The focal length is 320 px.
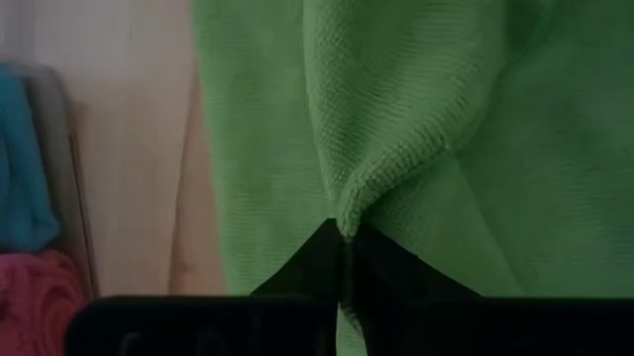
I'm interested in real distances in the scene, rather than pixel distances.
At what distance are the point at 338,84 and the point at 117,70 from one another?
0.135m

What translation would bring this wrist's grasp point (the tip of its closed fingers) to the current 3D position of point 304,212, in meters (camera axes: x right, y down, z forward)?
(-0.016, -0.006, 0.027)

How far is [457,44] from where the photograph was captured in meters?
0.103

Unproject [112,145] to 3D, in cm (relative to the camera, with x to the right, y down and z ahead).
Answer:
(-11.6, -2.0, 17.9)

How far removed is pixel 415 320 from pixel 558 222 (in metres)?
0.098

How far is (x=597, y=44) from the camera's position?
11.0 cm

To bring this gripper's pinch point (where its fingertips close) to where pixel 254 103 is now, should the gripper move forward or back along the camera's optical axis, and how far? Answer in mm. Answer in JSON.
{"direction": "forward", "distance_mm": 30}

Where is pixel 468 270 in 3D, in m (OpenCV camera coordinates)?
(0.054, 0.033, 0.116)

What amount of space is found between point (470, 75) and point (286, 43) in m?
0.075

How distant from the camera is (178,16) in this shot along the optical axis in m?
0.157

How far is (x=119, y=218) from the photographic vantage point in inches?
7.20

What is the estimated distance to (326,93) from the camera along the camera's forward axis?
10.8cm

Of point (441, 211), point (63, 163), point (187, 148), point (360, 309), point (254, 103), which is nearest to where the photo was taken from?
point (360, 309)

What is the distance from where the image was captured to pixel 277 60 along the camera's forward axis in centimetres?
13.7

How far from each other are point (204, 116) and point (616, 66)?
0.167 metres

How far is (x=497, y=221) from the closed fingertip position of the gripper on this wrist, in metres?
0.059

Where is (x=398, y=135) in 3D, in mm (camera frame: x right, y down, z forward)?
(25, -14, 101)

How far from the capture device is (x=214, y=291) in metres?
0.170

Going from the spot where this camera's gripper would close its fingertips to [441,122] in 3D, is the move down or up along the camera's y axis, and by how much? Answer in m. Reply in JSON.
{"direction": "up", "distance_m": 0.037}

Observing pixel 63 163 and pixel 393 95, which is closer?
pixel 393 95

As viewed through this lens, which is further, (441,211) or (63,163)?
(63,163)

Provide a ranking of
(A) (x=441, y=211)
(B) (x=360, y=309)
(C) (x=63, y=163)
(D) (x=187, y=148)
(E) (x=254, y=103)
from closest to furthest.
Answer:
(B) (x=360, y=309)
(A) (x=441, y=211)
(E) (x=254, y=103)
(D) (x=187, y=148)
(C) (x=63, y=163)

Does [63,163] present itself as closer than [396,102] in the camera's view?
No

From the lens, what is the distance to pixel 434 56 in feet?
0.342

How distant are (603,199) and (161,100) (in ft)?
0.647

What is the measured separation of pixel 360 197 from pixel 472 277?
0.182ft

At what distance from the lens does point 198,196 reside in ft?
0.544
